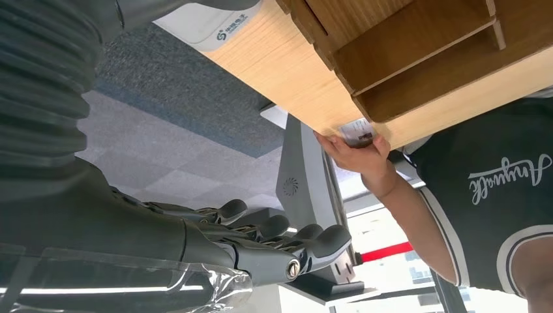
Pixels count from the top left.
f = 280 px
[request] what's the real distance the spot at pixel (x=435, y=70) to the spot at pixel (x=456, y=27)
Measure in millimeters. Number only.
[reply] 32
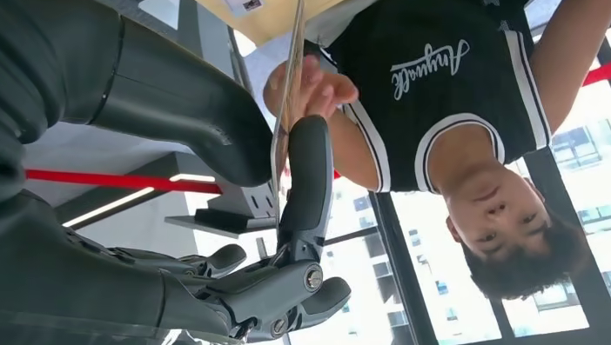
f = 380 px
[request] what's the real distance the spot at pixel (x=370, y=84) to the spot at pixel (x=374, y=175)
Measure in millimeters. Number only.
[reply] 201
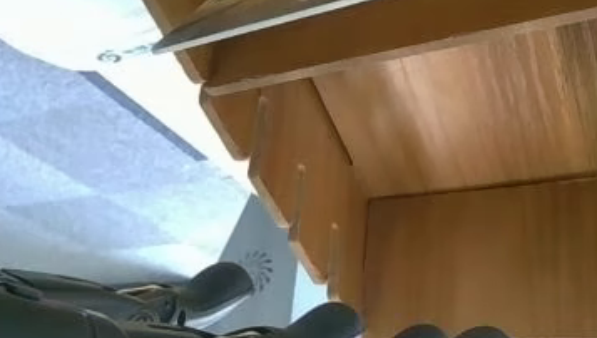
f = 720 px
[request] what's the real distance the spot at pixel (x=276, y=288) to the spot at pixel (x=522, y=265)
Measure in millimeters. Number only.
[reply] 1051
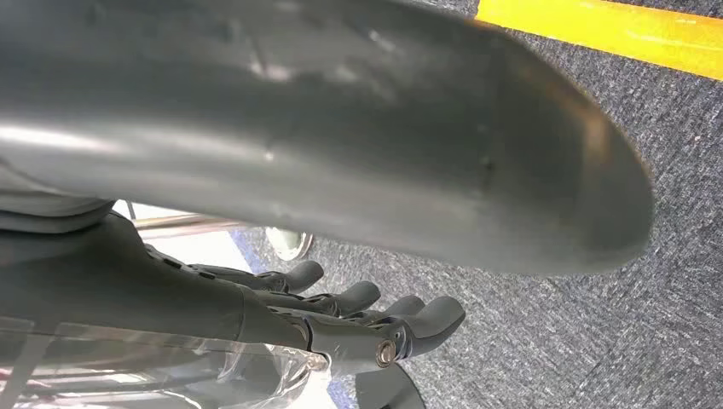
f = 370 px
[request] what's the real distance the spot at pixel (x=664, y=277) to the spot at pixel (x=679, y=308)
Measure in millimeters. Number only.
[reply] 43
